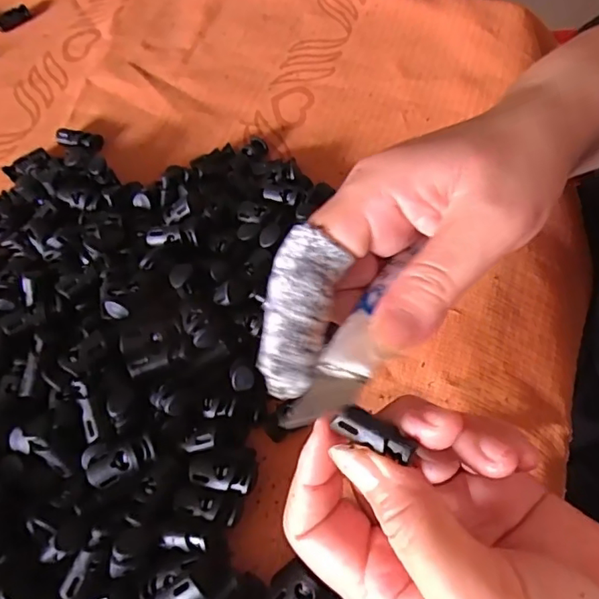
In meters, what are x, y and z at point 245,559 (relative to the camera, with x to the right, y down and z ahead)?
(-0.020, 0.108, 0.234)

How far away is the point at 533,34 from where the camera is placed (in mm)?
348

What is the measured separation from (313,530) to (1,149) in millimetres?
329

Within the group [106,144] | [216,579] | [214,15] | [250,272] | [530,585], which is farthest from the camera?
[214,15]

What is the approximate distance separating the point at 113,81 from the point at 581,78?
0.312 meters

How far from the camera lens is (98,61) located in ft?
1.288

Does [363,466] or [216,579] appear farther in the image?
[216,579]

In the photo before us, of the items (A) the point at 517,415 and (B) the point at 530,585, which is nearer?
(B) the point at 530,585

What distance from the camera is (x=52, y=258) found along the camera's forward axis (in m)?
0.284

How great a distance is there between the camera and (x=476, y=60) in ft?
1.123

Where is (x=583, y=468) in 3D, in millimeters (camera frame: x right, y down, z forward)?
(169, 99, 298)

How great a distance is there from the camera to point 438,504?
153 mm

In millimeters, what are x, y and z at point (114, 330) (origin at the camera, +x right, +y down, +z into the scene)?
(-82, 13, 255)

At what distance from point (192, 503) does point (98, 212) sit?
166mm

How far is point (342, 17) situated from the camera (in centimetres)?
38.1

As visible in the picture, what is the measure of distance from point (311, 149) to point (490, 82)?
13.0 centimetres

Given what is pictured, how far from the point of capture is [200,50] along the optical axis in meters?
0.388

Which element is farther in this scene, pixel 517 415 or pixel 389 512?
pixel 517 415

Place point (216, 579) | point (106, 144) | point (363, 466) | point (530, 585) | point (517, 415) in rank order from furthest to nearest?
point (106, 144), point (517, 415), point (216, 579), point (363, 466), point (530, 585)

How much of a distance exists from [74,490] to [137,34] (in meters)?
0.319

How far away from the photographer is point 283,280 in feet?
0.576

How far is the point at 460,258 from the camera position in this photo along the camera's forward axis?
0.160 meters

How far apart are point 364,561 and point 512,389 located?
4.75 inches
